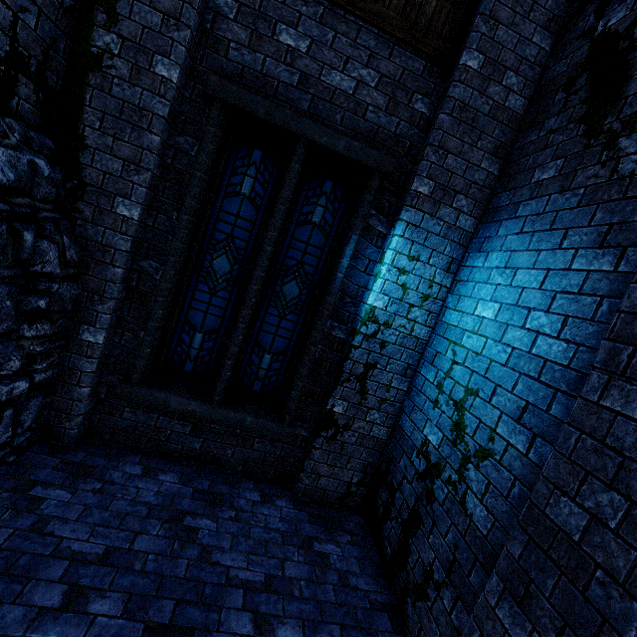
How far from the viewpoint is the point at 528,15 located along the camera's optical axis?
368 centimetres

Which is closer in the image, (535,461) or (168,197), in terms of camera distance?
(535,461)

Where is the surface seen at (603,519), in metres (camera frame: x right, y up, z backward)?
(1.51, -1.06, -1.69)

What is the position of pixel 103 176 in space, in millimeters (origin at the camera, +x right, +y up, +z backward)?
(-2294, 1510, -3391)

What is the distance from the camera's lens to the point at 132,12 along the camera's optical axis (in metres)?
3.17

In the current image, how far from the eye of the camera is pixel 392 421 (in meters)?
4.39

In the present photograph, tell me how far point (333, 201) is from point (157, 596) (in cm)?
457

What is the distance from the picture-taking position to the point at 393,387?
4297 millimetres

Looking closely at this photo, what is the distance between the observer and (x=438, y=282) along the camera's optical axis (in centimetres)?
411

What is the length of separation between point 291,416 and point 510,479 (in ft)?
8.57

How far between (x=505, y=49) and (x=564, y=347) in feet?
11.8

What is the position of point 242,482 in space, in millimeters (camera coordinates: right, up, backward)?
(-1035, -2225, -4328)

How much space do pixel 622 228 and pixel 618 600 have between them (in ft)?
7.77

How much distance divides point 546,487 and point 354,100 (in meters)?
4.27

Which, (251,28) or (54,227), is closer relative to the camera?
(54,227)

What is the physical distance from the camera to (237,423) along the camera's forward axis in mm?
4246

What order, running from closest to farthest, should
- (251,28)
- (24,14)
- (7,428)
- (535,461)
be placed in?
(535,461), (24,14), (7,428), (251,28)

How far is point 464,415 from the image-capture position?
3.33 meters

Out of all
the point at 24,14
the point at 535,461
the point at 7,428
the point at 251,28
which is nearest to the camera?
the point at 535,461

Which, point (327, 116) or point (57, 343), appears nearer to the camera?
point (57, 343)

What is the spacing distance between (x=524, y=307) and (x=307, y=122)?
3.09 m

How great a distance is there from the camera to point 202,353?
177 inches

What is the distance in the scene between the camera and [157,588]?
2.72m
